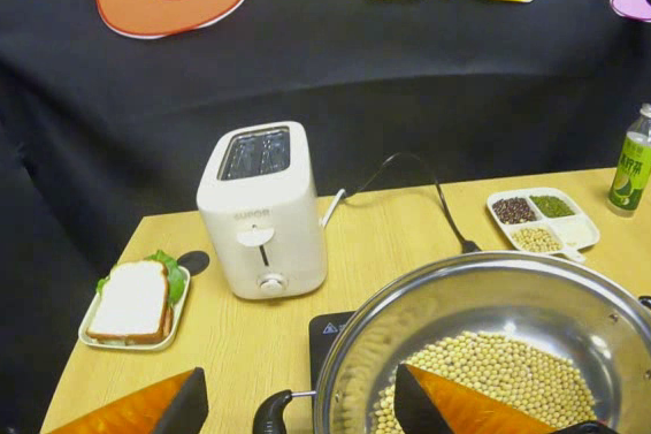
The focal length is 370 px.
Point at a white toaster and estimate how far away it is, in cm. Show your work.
Location: (255, 190)
Opposite edges: (205, 223), (317, 202)
Span in pixels = √((317 - 205)² + (223 - 202)²) = 114 px
Physical span ≈ 11.2 cm
Distance = focal length × physical span / span in pixels = 370 × 11.2 / 114 = 36.4 cm
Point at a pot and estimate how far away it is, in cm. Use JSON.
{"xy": [531, 297], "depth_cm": 26.8}
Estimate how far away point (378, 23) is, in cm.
49.4
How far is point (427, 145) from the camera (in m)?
0.635
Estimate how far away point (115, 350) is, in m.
0.371
